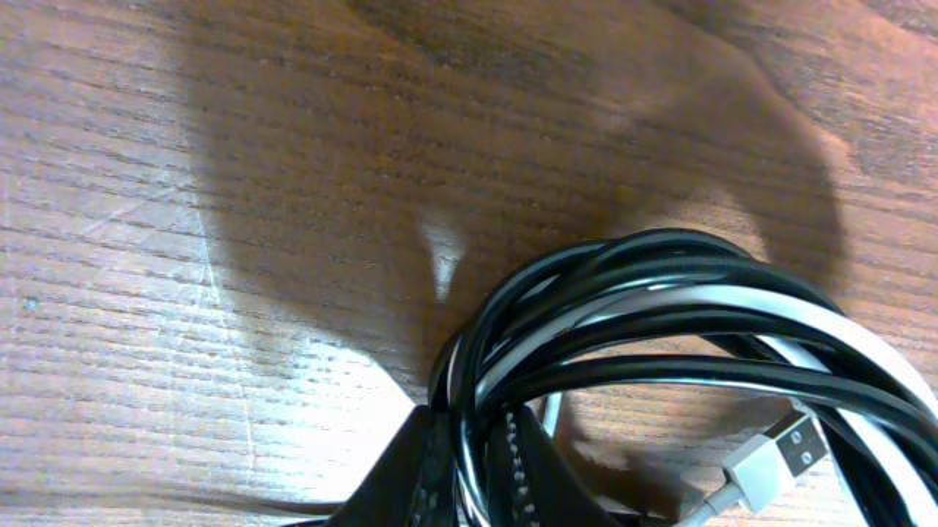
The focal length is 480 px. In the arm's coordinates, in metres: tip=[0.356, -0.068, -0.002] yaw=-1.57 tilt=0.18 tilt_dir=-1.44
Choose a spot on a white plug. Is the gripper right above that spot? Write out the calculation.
White plug: at (770, 463)
Going straight down, the gripper lands at: (468, 432)
Error right in the picture ≈ 0.072 m
Error up in the picture ≈ -0.018 m
Picture right, in the arm's axes = (cos(yaw), sin(yaw)) = (cos(-1.57), sin(-1.57)) = (0.001, -1.000)
Picture up, in the arm's axes = (-sin(yaw), cos(yaw)) = (1.000, 0.001)
Move = error right × picture right + error up × picture up = 0.072 × (0.001, -1.000) + (-0.018) × (1.000, 0.001) = (-0.018, -0.072) m
Goal = tip + move = (0.356, -0.068) + (-0.018, -0.072) = (0.338, -0.140) m
Distance to move = √((-0.018)² + (-0.072)²) = 0.074 m
Lined up (within 0.02 m)? 0.074 ≥ 0.02, so no
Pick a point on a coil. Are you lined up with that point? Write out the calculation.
Coil: at (660, 314)
Going straight down, the gripper lands at: (468, 432)
Error right in the picture ≈ 0.030 m
Error up in the picture ≈ 0.031 m
Picture right, in the arm's axes = (cos(yaw), sin(yaw)) = (cos(-1.57), sin(-1.57)) = (0.001, -1.000)
Picture up, in the arm's axes = (-sin(yaw), cos(yaw)) = (1.000, 0.001)
Move = error right × picture right + error up × picture up = 0.030 × (0.001, -1.000) + 0.031 × (1.000, 0.001) = (0.031, -0.030) m
Goal = tip + move = (0.356, -0.068) + (0.031, -0.030) = (0.387, -0.098) m
Distance to move = √(0.031² + (-0.030)²) = 0.043 m
Lined up (within 0.02 m)? 0.043 ≥ 0.02, so no
